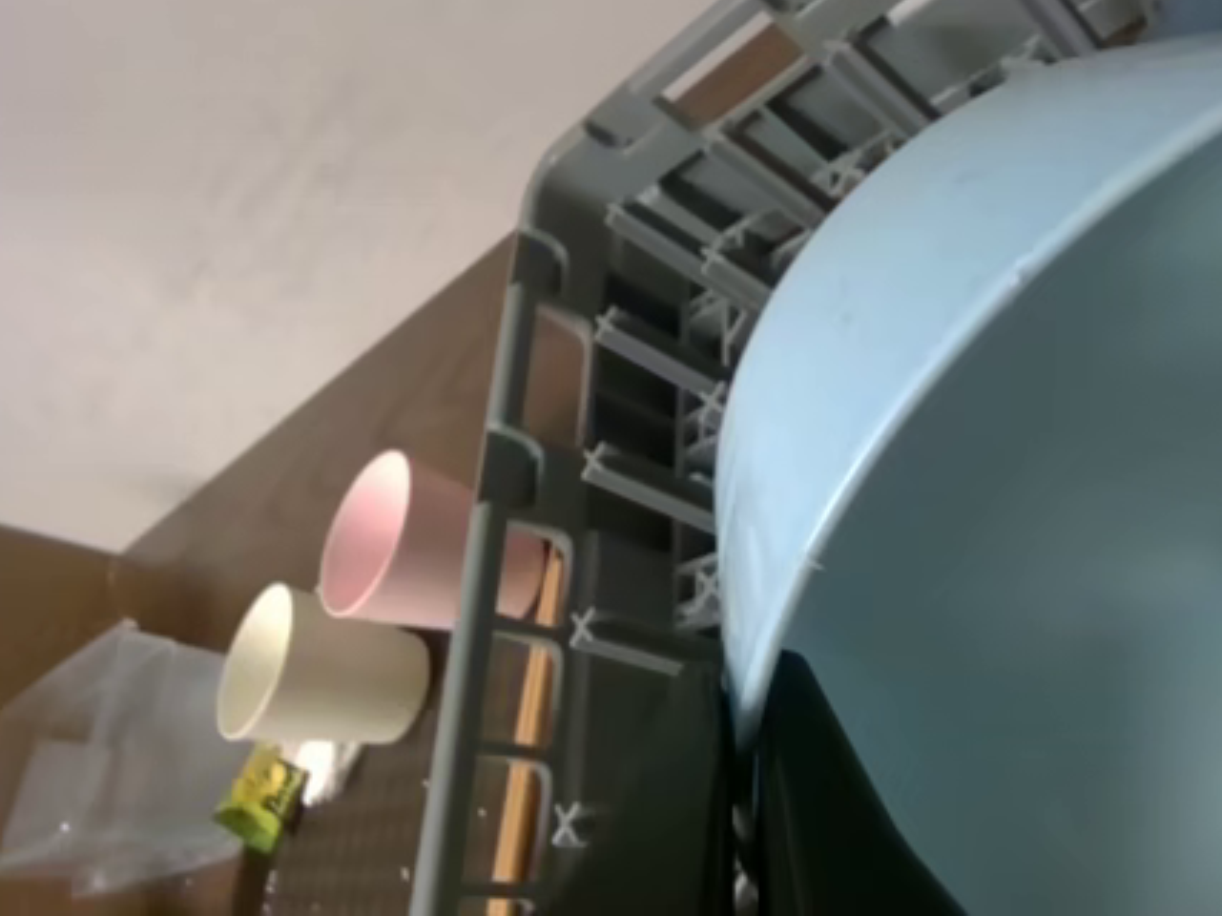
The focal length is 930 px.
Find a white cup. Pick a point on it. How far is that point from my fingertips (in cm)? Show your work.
Where the fingertips would meet: at (725, 738), depth ≈ 9.5 cm
White cup: at (324, 676), depth ≈ 44.7 cm
Ahead = object depth - fingertip depth = 44.7 - 9.5 = 35.2 cm
Right of the fingertips ≈ -19.4 cm
Down from the fingertips ≈ 10.0 cm
Distance = √(ahead² + right² + down²) = √(35.2² + (-19.4)² + 10.0²) = 41.4 cm
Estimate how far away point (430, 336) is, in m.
0.696
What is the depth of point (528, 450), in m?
0.347
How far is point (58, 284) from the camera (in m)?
0.717
